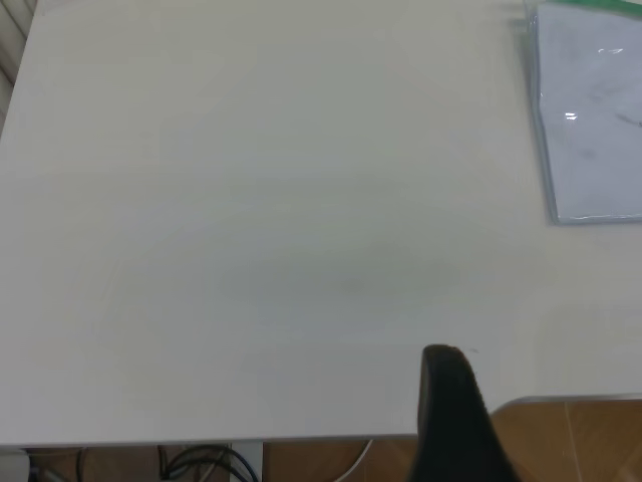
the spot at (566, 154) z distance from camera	53.5 cm
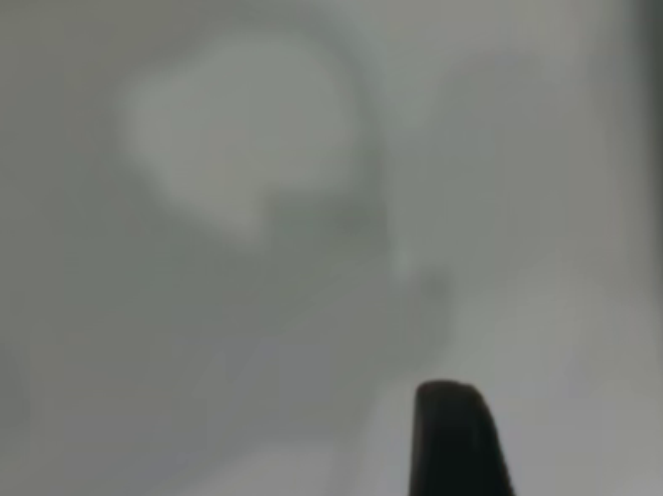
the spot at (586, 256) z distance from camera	26.2 cm
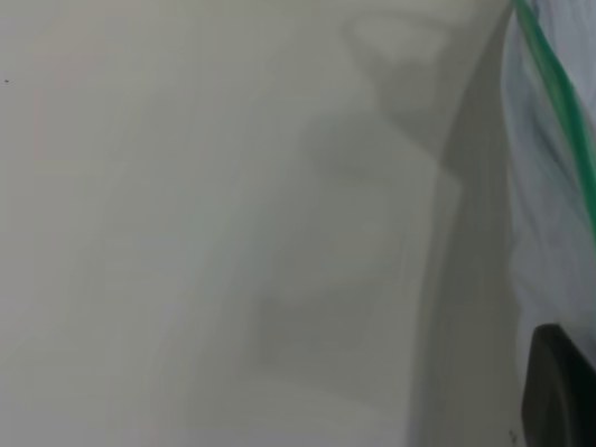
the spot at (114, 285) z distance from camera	28.2 cm
